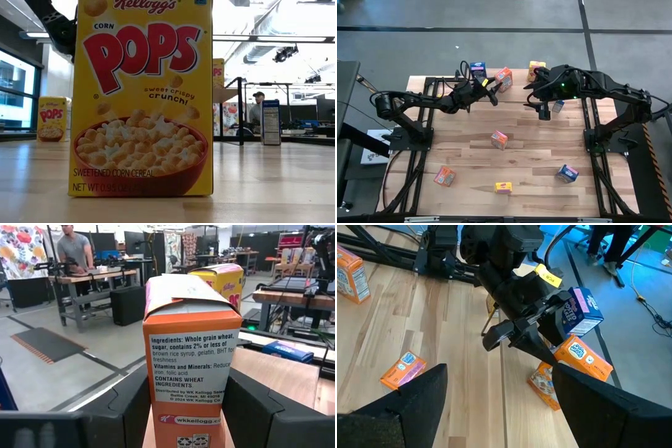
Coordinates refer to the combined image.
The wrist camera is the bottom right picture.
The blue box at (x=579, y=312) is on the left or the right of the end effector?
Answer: Right
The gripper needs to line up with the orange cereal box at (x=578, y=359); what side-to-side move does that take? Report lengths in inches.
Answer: 4.7 in right
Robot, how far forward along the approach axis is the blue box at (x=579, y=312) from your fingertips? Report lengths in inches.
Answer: 9.6 in
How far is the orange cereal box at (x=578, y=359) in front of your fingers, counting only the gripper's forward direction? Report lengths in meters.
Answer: 0.153 m
